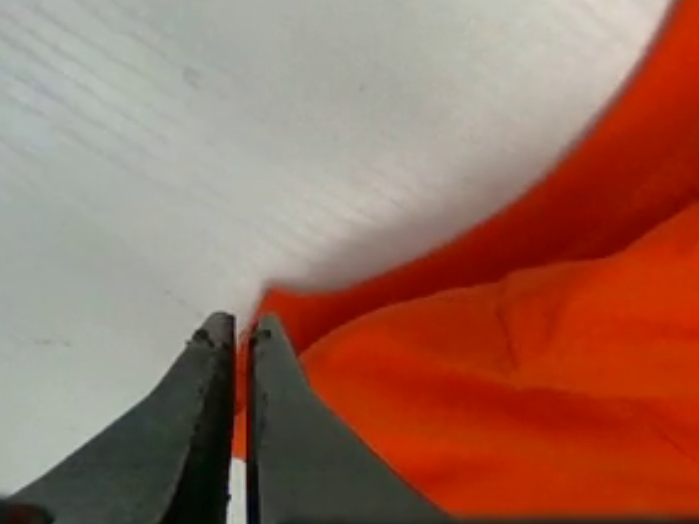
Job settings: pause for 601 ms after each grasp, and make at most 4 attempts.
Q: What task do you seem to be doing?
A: Handling or folding fabric
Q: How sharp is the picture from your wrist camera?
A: The picture is somewhat soft and blurry, with little fine detail.
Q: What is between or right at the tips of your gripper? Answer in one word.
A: Fabric
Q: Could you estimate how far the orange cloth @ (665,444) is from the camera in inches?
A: 9
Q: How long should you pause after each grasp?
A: You should pause for 601 ms after each grasp.
